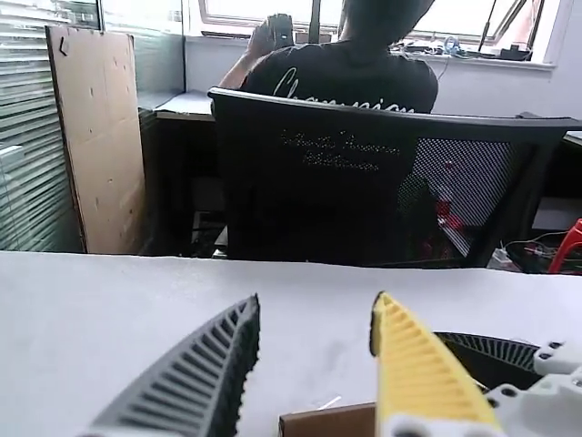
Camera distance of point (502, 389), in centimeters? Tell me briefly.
Point (502, 389) lies at roughly 17.8 centimeters from the camera.
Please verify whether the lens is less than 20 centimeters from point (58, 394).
no
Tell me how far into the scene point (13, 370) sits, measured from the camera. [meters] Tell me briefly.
The range from the camera to point (13, 370) is 0.343 meters.
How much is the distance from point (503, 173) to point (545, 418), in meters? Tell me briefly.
A straight line from point (503, 173) to point (545, 418) would be 0.484 meters long.
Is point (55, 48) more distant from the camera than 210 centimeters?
no
